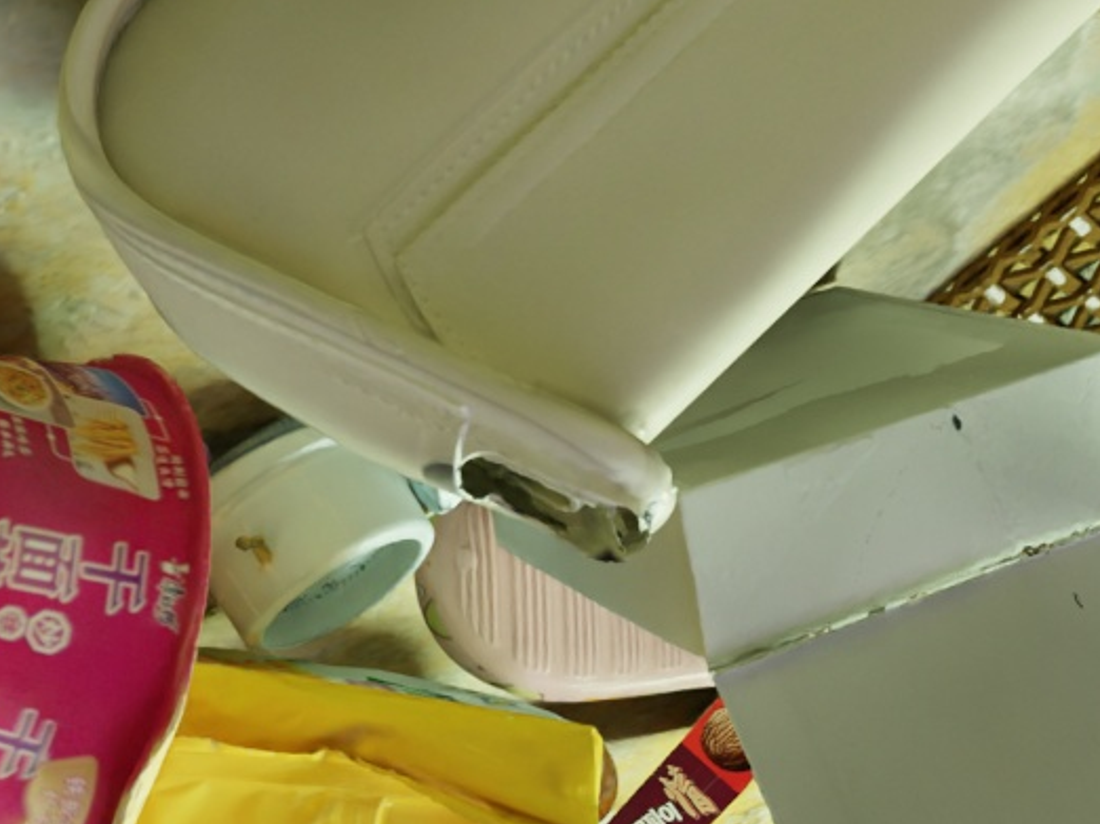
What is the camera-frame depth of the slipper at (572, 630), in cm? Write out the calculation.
Edges: (438, 518), (692, 690)
Physical size across the view ≈ 12.3 cm
Size in the image = √((692 - 438)² + (690 - 518)²) = 307 px
Focal length ≈ 1930 px
Distance = focal length · physical size / size in the image = 1930 · 12.3 / 307 = 77.3 cm
